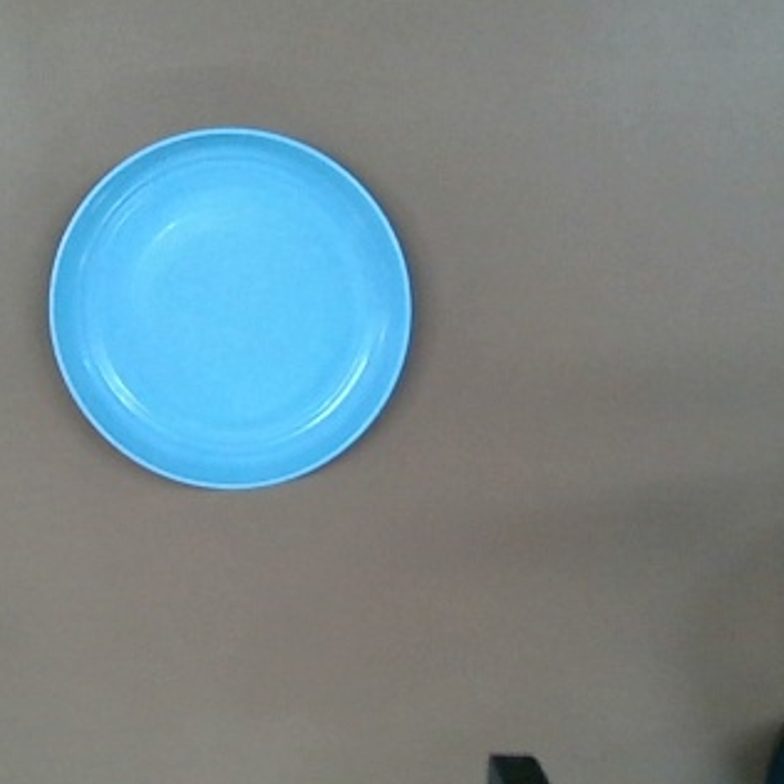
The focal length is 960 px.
Question: Suppose someone pokes the blue plate @ 229,286 so it slides right in the picture; does it go away from the centre or toward the centre of the frame?
Answer: Toward the centre

Question: Moving sideways at a steady speed, the blue plate @ 229,286 would exit the picture quickest by heading which way, right or left?
Answer: Left

